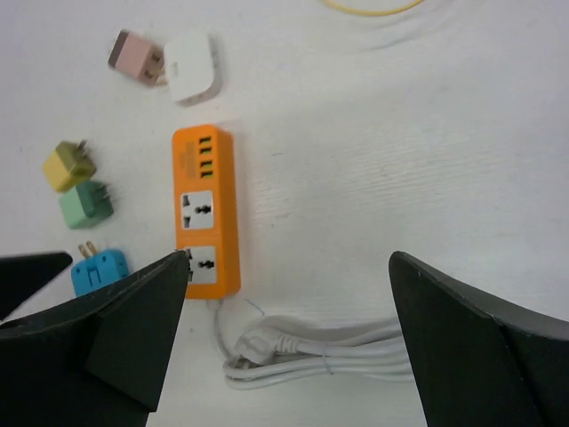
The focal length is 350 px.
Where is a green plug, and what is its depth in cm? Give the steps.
Location: (85, 205)
Edge pixels: (62, 212), (108, 197)
Size in the image = sqrt((108 - 62)^2 + (212 - 197)^2) = 48 px
Actual size: about 5.1 cm
Distance = focal length * actual size / size in the image = 350 * 5.1 / 48 = 37.2 cm
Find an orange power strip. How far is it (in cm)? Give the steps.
Location: (202, 149)
Edge pixels: (200, 126), (210, 298)
Size in the image = sqrt((210 - 200)^2 + (298 - 126)^2) = 172 px
Actual size: about 15.5 cm
Distance = focal length * actual size / size in the image = 350 * 15.5 / 172 = 31.5 cm
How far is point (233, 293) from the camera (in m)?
0.335
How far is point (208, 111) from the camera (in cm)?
34.9
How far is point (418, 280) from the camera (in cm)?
11.6
